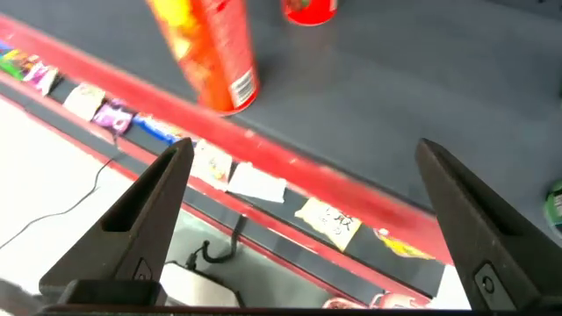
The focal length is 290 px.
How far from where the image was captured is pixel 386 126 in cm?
28.3

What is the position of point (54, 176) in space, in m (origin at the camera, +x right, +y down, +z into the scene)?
(-0.995, 0.078, 1.283)

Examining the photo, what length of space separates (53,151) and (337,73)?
4.923 feet

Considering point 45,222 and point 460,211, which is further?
point 45,222

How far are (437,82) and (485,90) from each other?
0.157 feet

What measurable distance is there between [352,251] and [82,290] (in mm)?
631

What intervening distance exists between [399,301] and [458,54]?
34.2cm

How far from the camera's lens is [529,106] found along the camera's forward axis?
290 mm

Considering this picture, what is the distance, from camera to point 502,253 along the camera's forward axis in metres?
0.071

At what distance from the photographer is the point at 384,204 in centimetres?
25.8

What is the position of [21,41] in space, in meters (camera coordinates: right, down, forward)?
(-0.351, -0.161, 0.395)

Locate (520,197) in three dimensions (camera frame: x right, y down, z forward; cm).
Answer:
(20.8, 3.3, 24.9)

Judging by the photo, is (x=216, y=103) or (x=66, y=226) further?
(x=66, y=226)

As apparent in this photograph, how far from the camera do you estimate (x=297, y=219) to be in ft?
2.188

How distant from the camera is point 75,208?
48.13 inches

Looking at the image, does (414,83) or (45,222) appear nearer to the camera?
(414,83)

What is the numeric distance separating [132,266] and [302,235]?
2.028 ft

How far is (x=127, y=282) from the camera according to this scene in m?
0.064

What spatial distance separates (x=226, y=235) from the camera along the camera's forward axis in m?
1.124

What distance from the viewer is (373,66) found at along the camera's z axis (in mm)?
318

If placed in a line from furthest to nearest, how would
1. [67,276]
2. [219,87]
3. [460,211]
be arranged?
[219,87], [460,211], [67,276]

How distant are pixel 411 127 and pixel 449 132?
0.036 metres

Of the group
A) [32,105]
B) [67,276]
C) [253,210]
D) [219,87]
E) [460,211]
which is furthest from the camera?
[32,105]
